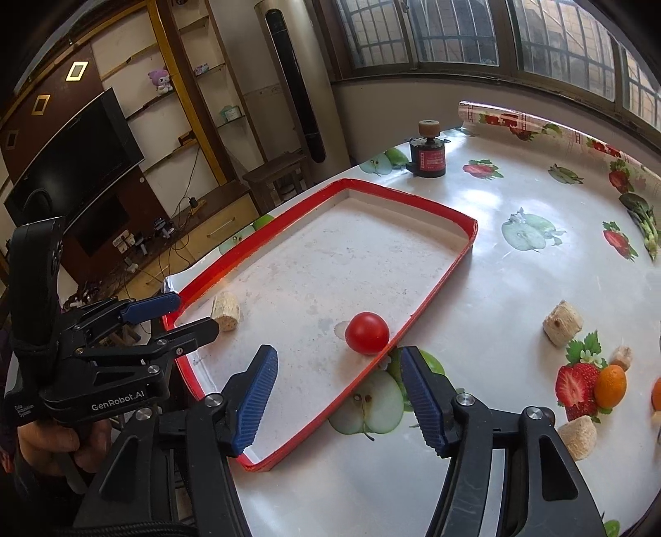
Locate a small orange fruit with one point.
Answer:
[610, 386]

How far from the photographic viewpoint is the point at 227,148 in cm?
167.7

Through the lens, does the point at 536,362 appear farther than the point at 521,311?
No

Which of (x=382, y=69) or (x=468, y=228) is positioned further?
(x=382, y=69)

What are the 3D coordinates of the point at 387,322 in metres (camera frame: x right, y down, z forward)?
(0.043, 0.032, 0.211)

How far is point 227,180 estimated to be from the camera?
1.83m

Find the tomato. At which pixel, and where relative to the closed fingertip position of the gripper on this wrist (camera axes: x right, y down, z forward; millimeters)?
(367,332), offset (21, -2, 52)

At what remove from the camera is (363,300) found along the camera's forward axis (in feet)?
0.75

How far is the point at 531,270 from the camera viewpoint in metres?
0.21

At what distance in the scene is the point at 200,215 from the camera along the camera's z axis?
1.58m

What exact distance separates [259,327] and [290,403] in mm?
83

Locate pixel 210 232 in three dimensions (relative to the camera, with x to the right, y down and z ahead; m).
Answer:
(-0.879, -0.363, 1.587)

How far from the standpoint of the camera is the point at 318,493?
5.20 inches

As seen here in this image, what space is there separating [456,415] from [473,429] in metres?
0.01

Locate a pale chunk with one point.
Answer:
(562, 329)

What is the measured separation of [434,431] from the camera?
0.234ft

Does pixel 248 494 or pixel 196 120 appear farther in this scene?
pixel 196 120

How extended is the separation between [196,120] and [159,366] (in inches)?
79.96

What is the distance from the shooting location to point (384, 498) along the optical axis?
0.399ft

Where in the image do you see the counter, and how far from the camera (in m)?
[515, 290], 0.199 m

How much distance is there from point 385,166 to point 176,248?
5.186 ft
